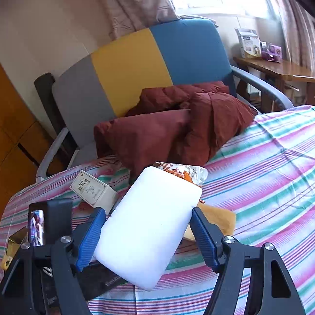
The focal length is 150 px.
<question>What distance separates the white foam block seen at [148, 228] from the camera? Measure in cm.</question>
<answer>10.1 cm.</answer>
<question>Roughly how far is the white foam block seen at [148, 228] from point [241, 185] in the actual scene? Measure in cm.</question>
<answer>22.8 cm.</answer>
<question>Answer this for the image: point [241, 185] closer to the camera than point [168, 200]? True or false?</question>
<answer>False.</answer>
<question>How far is point [79, 130] away from point [240, 145]? Measure in cm.</question>
<answer>98.8 cm.</answer>
<question>Next: depth of point [79, 130] minus depth of point [154, 277]. Measure in cm.</question>
<answer>85.8 cm.</answer>
